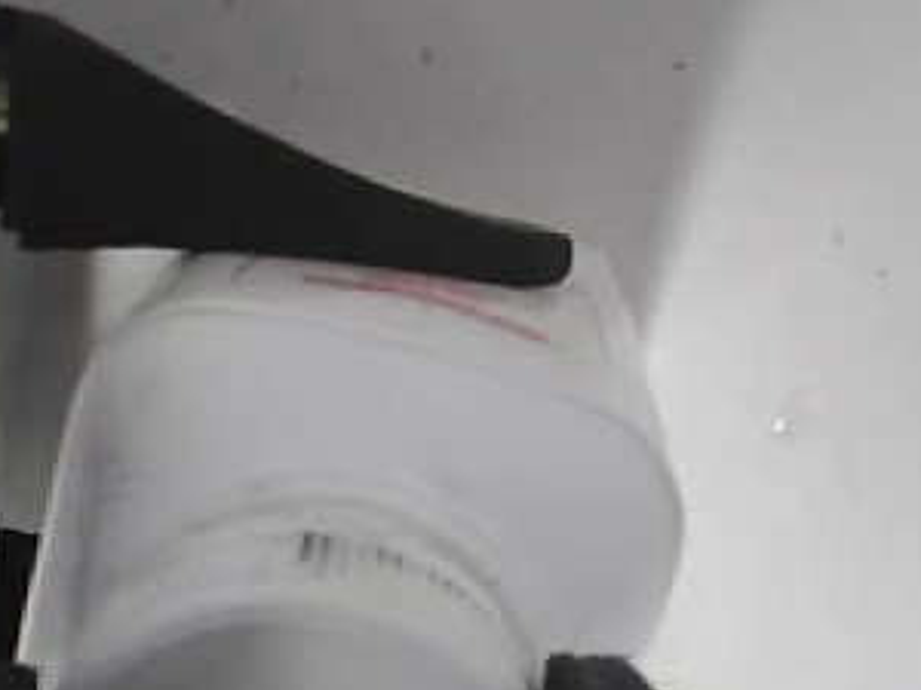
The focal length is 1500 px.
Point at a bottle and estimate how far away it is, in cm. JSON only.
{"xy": [354, 495], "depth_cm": 12.1}
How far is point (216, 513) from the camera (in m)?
0.120
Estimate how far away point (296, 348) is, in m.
0.132
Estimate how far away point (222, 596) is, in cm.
10.8
